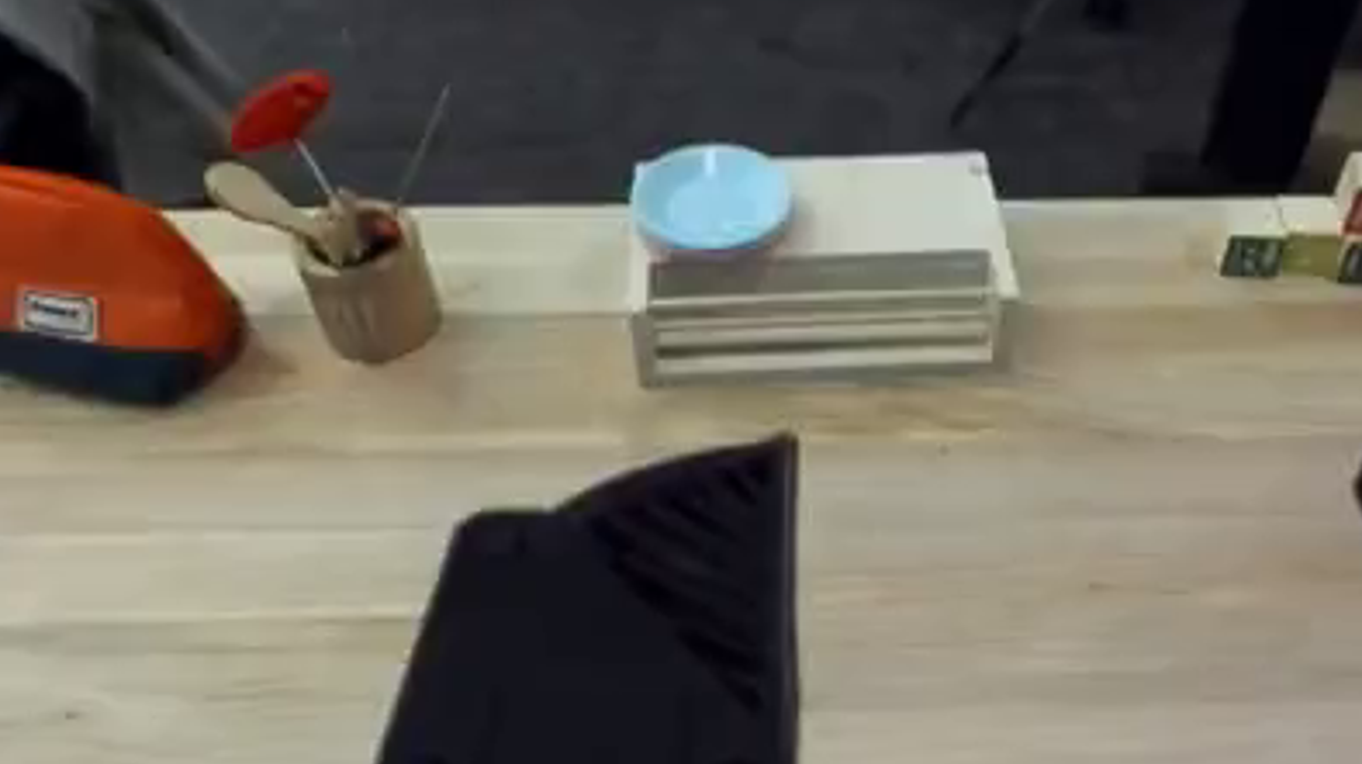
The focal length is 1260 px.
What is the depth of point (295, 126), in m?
0.612
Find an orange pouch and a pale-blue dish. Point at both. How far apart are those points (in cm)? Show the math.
Orange pouch: at (5, 271), depth ≈ 59.5 cm
Pale-blue dish: at (713, 198), depth ≈ 62.4 cm
Gap across the image ≈ 33.5 cm
Depth gap = 62.4 - 59.5 = 2.9 cm
Straight-line distance = √(gap across the image² + depth gap²) = √(33.5² + 2.9²) = 33.6 cm
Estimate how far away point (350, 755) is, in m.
0.493
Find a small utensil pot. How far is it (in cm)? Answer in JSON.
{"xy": [364, 274], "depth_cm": 60.2}
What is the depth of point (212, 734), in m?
0.499
